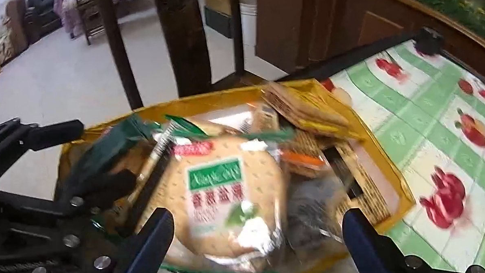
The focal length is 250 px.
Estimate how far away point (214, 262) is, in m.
0.123
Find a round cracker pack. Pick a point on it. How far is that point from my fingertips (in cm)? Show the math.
Where the fingertips would meet: at (259, 212), depth ≈ 12.9 cm
Round cracker pack: at (220, 187), depth ≈ 13.6 cm
Forward = object depth - fingertip depth = 13.6 - 12.9 = 0.7 cm
Right of the fingertips ≈ -2.1 cm
Down from the fingertips ≈ -1.2 cm
Straight-line distance = √(forward² + right² + down²) = √(0.7² + (-2.1)² + (-1.2)²) = 2.5 cm
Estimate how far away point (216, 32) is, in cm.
207.5
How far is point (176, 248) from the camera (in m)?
0.131
